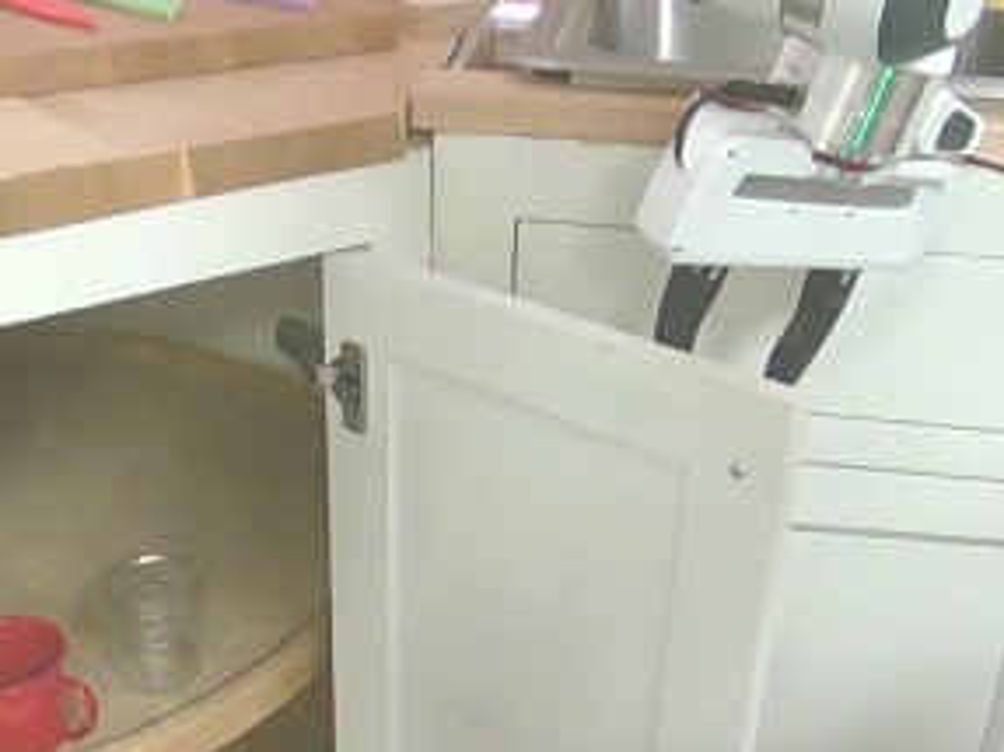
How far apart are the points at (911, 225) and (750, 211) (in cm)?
12.6
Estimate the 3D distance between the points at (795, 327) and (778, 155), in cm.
14.5
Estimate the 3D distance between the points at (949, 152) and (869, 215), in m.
0.052
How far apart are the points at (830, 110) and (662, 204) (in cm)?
9.5
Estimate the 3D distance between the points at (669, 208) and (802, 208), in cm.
8.4
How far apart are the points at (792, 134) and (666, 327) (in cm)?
12.9
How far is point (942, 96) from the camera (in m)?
0.703
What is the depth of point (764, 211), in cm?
71.8
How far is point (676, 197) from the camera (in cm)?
69.3
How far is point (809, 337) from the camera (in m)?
0.806
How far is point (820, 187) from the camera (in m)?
0.731
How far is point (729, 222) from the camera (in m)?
0.710
